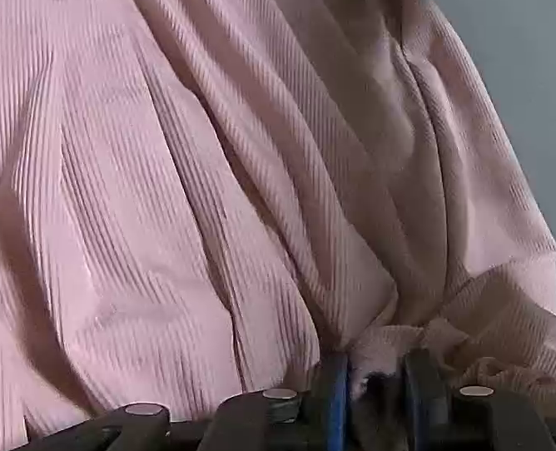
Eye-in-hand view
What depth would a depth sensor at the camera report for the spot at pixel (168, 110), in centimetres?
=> 17.1
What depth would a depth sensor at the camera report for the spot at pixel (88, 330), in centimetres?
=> 12.8
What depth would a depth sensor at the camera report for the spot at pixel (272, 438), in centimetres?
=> 9.6
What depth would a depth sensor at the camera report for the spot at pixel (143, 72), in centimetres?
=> 17.5
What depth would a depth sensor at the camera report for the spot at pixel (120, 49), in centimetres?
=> 17.3
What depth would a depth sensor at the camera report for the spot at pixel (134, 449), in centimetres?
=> 8.6
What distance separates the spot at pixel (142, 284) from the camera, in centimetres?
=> 14.1
